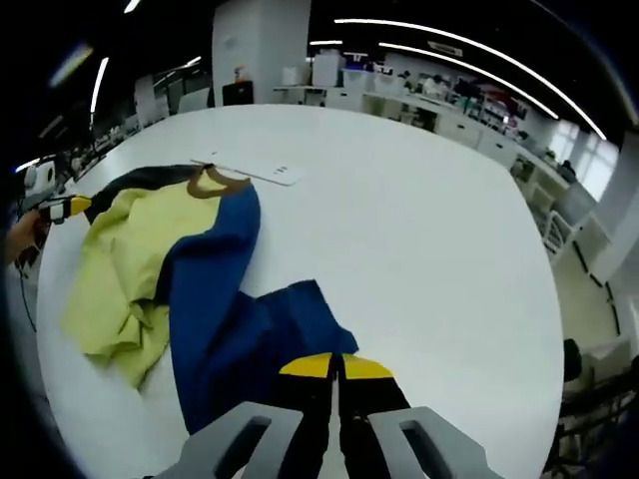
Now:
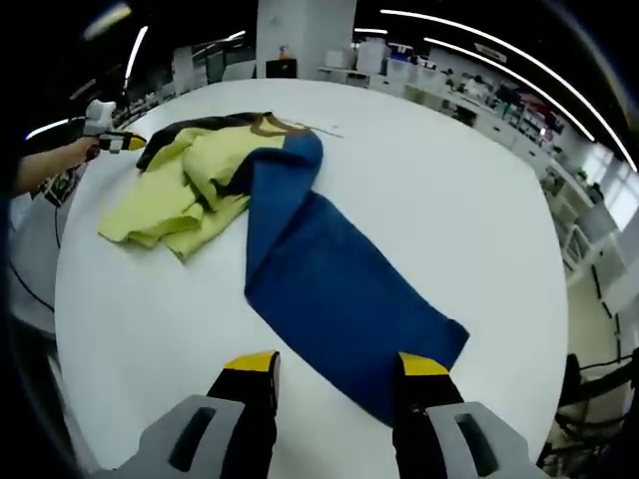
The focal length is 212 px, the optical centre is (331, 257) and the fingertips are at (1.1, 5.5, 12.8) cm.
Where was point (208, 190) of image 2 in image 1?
[134, 308]
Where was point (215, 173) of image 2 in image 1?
[135, 290]
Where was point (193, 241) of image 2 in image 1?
[138, 367]
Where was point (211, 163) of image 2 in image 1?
[131, 272]
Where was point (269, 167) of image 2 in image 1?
[191, 265]
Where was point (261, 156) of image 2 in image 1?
[182, 251]
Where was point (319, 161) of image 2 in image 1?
[254, 234]
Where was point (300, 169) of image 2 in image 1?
[229, 254]
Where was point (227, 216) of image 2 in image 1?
[162, 335]
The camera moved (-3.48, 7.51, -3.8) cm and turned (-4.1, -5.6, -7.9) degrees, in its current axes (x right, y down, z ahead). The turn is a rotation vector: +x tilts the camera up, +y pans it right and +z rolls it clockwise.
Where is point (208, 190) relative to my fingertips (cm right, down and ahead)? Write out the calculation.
Match in image 1: (134, 308)
Lens distortion: too large to triangulate
Depth by eye ~ 17.0 cm
Right of the camera ~ -11.7 cm
Down from the camera ~ -6.4 cm
From the fingertips = (right, down, depth) - fingertips = (-11.7, -6.4, 17.0) - (1.1, 5.5, 12.8) = (-12.8, -11.9, 4.2) cm
If I closed now, would that point be between the fingertips? no
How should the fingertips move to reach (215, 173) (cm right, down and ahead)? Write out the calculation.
Match in image 1: (135, 290)
Lens distortion: too large to triangulate
Depth by eye ~ 16.7 cm
Right of the camera ~ -10.9 cm
Down from the camera ~ -8.0 cm
From the fingertips = (right, down, depth) - fingertips = (-10.9, -8.0, 16.7) - (1.1, 5.5, 12.8) = (-12.0, -13.5, 3.9) cm
If I closed now, would that point be between the fingertips? no
